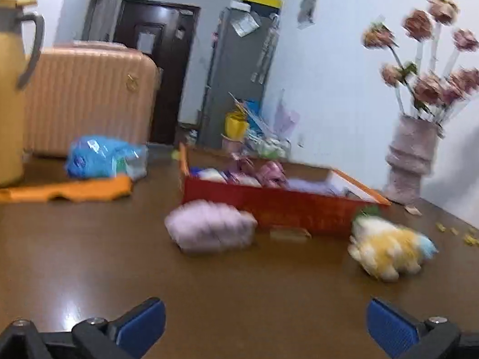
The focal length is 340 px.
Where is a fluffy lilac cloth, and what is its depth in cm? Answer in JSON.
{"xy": [202, 225], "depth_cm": 37.8}
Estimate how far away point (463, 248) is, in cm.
62.3
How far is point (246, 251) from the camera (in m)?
0.421
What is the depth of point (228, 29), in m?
2.887
